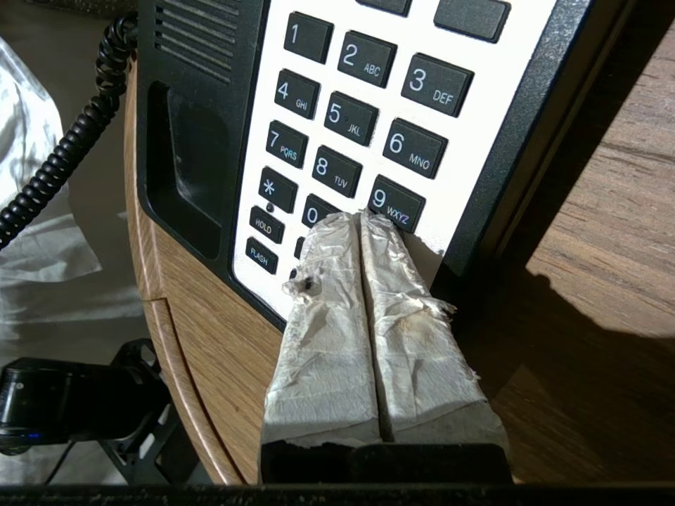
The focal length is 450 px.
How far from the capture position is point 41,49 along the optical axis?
404 millimetres

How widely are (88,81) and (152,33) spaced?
36.6cm

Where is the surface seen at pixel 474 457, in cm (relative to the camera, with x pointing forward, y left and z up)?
(6.6, -2.0, -3.0)

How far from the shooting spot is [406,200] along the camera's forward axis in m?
0.12

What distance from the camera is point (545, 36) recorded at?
0.09 metres

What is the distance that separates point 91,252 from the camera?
0.52 m

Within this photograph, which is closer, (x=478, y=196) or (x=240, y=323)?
(x=478, y=196)

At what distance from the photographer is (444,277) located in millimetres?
116

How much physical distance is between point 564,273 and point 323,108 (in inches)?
3.26

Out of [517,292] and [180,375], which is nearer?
[517,292]

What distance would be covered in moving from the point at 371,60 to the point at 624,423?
0.12 m

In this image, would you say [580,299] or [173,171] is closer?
[580,299]

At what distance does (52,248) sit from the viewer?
0.49 m

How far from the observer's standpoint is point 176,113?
6.70 inches

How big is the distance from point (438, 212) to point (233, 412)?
18.0 centimetres

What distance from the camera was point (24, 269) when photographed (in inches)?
19.68

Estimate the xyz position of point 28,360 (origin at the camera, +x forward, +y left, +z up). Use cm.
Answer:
(41.6, 29.6, -10.3)

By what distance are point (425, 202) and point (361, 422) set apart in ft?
0.19

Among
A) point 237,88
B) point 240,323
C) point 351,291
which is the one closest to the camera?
point 351,291

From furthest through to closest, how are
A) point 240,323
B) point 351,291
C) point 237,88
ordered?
point 240,323 → point 237,88 → point 351,291

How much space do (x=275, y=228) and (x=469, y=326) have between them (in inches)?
2.83

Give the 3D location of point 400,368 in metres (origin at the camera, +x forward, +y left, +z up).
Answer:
(0.082, -0.011, -0.021)

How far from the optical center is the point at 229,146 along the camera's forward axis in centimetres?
14.7
